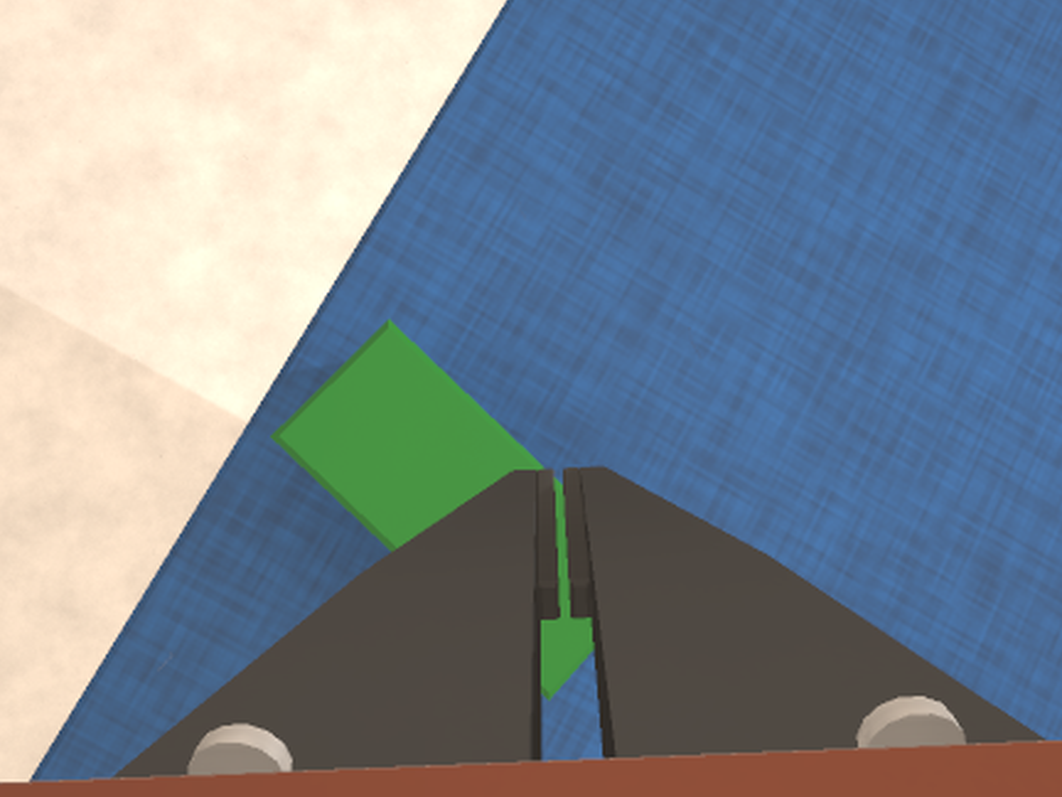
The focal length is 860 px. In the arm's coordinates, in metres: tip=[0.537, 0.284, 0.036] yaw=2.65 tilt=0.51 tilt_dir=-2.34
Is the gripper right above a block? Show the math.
Block: pixel (419, 461)
Spot straight below the gripper: (515, 482)
Offset right in the picture ~ -0.017 m
Offset up in the picture ~ 0.004 m
Picture right, in the arm's axes = (cos(yaw), sin(yaw)) = (cos(2.65), sin(2.65)) = (-0.882, 0.472)
Picture up, in the arm's axes = (-sin(yaw), cos(yaw)) = (-0.472, -0.882)
Move = offset right * picture right + offset up * picture up = -0.017 * (-0.882, 0.472) + 0.004 * (-0.472, -0.882) = (0.013, -0.012) m
Goal = tip + move = (0.537, 0.284) + (0.013, -0.012) = (0.550, 0.272) m
Length of the move = sqrt(0.013**2 + (-0.012)**2) = 0.018 m
Lined up (within 0.02 m)? 0.018 < 0.02, so yes
